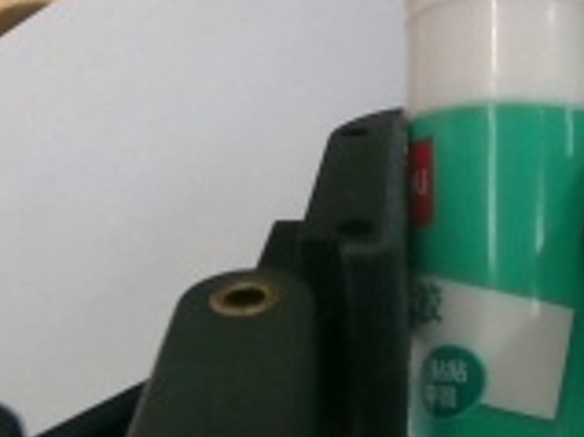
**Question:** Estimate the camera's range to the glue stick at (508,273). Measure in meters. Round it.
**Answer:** 0.10

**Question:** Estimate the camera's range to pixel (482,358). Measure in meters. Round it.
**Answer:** 0.10

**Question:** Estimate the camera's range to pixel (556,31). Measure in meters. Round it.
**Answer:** 0.10

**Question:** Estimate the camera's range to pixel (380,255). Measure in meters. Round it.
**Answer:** 0.08

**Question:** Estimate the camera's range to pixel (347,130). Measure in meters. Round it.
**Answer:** 0.11

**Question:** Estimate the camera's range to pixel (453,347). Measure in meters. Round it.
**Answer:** 0.10

